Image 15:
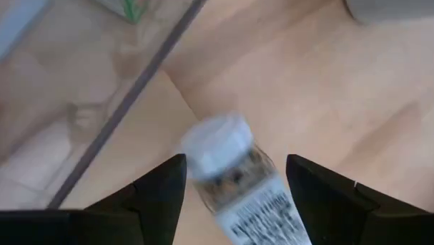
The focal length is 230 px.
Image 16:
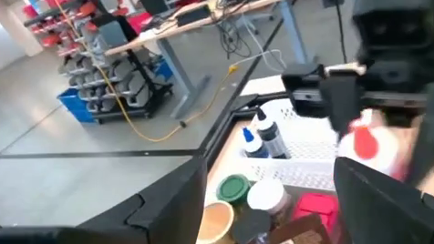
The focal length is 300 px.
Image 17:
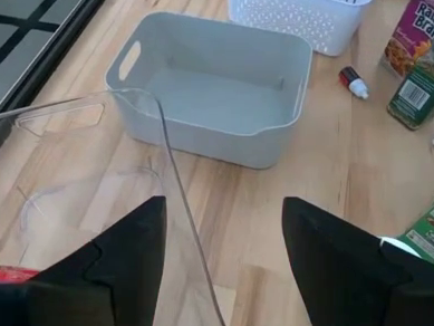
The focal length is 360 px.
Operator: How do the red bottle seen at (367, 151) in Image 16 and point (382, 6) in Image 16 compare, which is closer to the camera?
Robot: It's the red bottle seen at (367, 151) in Image 16.
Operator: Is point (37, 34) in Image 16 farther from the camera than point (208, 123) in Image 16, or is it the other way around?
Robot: I'd go with point (37, 34) in Image 16.
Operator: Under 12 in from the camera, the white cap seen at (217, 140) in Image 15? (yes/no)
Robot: yes
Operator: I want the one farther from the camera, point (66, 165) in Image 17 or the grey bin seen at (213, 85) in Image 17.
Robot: The grey bin seen at (213, 85) in Image 17 is the farther one.
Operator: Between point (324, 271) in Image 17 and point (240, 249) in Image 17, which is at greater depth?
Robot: That would be point (240, 249) in Image 17.
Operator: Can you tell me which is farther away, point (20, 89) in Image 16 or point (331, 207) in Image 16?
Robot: Point (20, 89) in Image 16, I'd say.
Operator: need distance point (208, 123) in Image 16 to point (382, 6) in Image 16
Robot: They're about 91.9 in apart.
